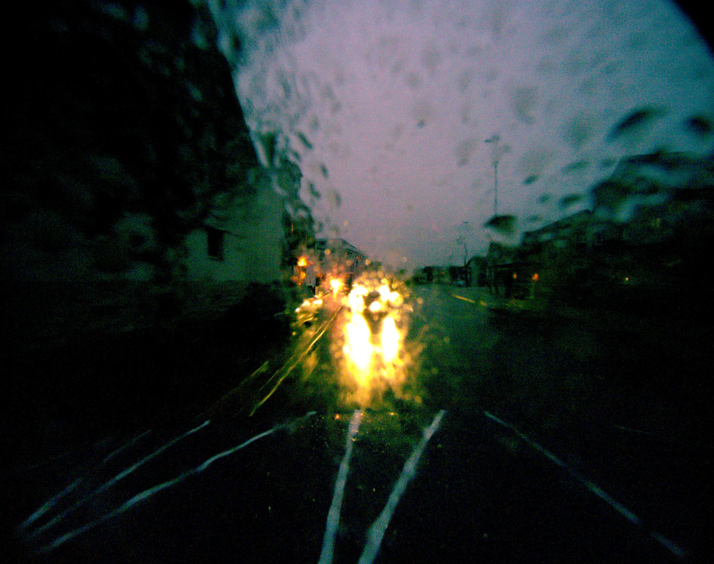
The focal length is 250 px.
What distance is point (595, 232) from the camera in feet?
90.5

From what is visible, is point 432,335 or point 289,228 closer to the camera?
point 432,335

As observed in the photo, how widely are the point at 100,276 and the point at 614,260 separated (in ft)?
122

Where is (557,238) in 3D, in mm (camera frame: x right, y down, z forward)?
(32281, -7410, 40546)

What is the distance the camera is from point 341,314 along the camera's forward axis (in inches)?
481

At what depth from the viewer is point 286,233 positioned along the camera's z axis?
17.7 meters

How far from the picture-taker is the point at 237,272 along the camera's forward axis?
10767 millimetres

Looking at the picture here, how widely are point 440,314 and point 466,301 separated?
6.27 m

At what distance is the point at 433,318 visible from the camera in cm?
1037

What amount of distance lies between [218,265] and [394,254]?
48.7 ft

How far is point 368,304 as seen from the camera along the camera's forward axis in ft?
44.1

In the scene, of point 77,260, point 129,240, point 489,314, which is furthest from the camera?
point 489,314

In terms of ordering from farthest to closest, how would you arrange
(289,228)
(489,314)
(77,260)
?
(289,228) > (489,314) > (77,260)

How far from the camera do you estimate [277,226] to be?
52.4 ft

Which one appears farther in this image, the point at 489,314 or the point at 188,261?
the point at 489,314

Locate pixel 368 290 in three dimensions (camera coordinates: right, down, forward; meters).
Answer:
(0.53, 0.33, 13.29)

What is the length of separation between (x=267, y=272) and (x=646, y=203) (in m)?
31.3

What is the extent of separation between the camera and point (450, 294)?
22491 mm

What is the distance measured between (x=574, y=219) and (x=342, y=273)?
47.5 metres

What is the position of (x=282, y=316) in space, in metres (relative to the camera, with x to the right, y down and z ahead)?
(-1.91, 0.81, 6.32)

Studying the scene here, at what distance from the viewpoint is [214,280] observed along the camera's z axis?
9.31 meters

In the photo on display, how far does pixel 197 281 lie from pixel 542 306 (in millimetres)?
12458

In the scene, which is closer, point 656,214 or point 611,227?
point 656,214
